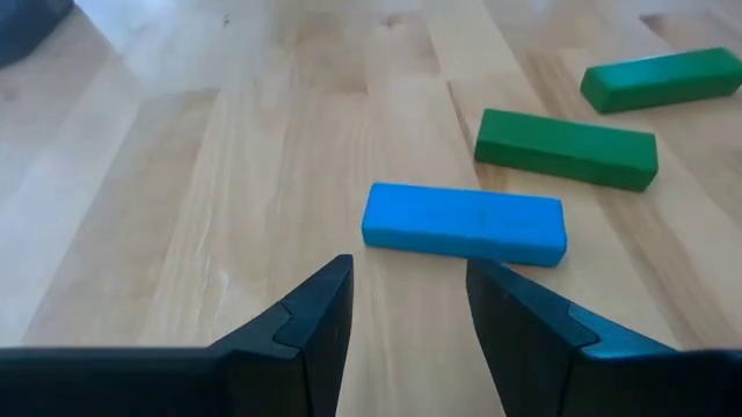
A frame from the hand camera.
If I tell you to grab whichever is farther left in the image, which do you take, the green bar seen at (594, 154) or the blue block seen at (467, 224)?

The blue block

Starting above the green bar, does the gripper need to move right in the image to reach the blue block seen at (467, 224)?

No

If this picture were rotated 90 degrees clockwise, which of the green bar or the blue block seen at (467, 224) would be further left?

The blue block

